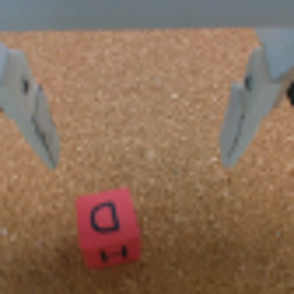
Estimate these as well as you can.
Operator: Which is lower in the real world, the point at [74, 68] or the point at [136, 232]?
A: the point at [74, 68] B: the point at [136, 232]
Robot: A
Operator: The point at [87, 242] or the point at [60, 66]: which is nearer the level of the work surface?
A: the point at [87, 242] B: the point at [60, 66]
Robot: B
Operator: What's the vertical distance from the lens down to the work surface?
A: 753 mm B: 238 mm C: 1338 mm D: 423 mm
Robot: B
